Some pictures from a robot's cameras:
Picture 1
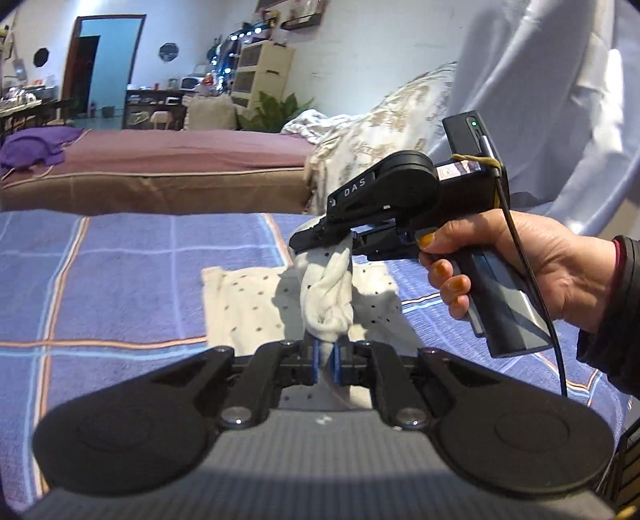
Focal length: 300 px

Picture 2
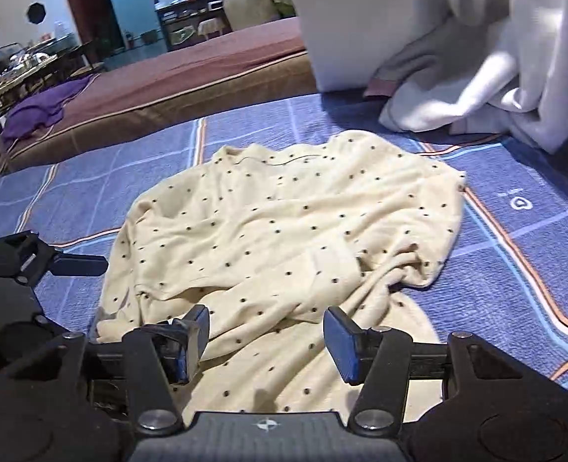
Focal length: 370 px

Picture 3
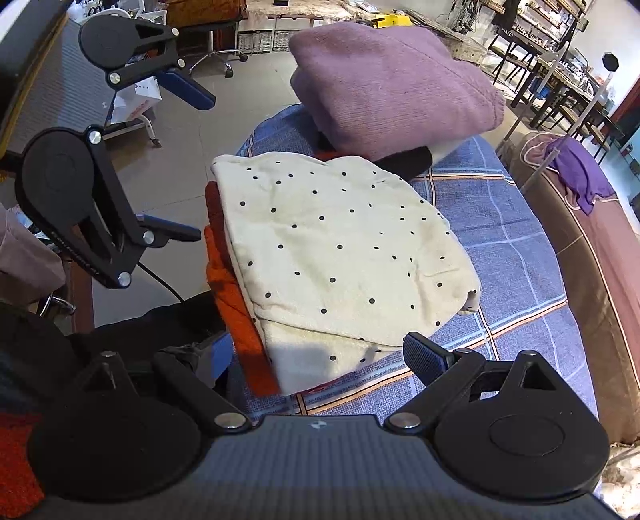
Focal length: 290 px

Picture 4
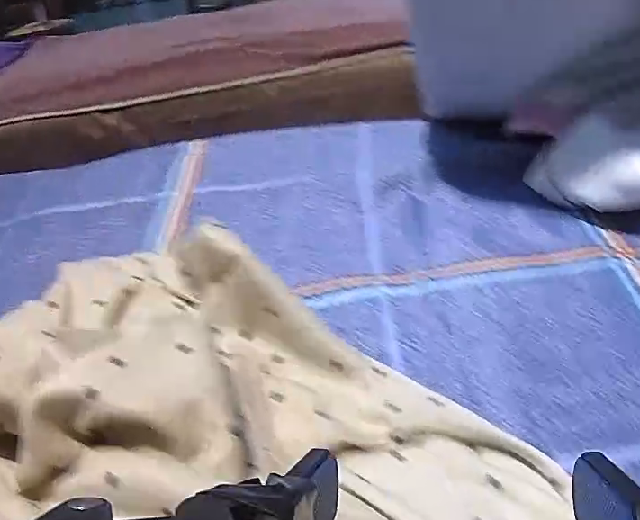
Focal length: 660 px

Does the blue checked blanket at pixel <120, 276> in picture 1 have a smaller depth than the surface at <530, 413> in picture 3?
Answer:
no
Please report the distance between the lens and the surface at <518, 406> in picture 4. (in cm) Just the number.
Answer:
31.6
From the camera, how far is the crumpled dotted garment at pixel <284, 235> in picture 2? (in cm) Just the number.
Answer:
33.8
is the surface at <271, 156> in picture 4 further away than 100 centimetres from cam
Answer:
no
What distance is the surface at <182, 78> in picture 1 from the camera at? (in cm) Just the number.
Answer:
359.0
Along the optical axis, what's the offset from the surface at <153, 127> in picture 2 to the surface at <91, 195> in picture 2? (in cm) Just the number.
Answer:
-47.8
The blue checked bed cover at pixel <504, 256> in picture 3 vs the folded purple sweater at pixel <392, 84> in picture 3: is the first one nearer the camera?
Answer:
no
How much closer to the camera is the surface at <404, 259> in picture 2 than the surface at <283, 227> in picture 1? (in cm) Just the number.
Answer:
18.9
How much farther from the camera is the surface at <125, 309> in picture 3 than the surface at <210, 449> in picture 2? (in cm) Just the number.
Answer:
103.0
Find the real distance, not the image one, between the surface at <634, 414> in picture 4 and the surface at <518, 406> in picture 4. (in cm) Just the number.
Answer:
5.9
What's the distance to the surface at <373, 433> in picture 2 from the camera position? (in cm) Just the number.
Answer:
5.5
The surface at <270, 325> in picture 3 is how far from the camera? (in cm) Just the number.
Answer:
21.5
